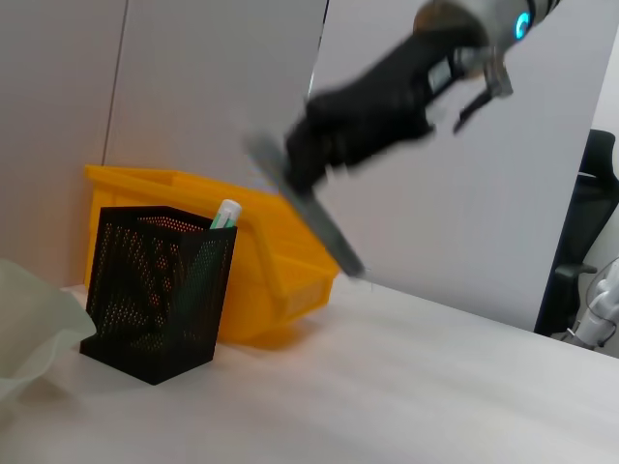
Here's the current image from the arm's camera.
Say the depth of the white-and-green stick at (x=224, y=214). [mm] Estimated at 441 millimeters.
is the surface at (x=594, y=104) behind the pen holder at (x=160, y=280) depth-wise yes
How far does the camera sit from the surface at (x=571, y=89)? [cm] Roughly 80.1 centimeters from the viewpoint.
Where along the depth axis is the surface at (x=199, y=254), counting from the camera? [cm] Roughly 41.2 centimeters.
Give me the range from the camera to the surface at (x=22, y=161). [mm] Looks like 495 millimeters.
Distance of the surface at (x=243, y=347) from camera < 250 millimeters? no
